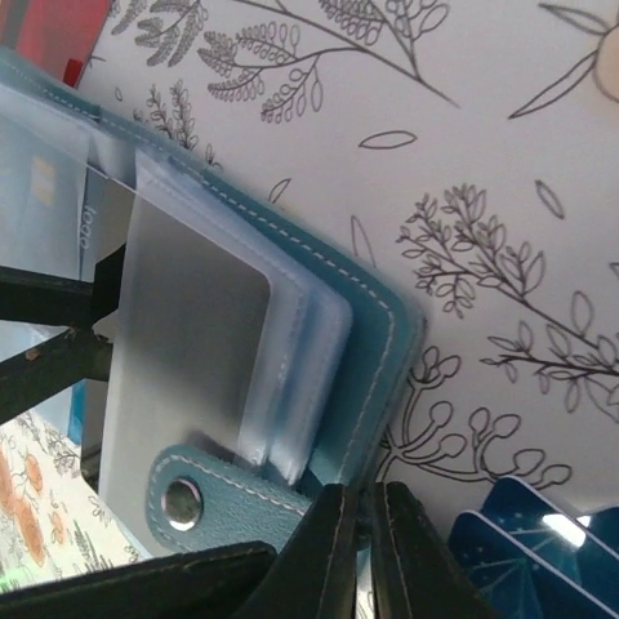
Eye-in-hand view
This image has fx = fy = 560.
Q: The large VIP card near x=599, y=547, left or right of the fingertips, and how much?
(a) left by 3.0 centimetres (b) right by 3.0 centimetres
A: b
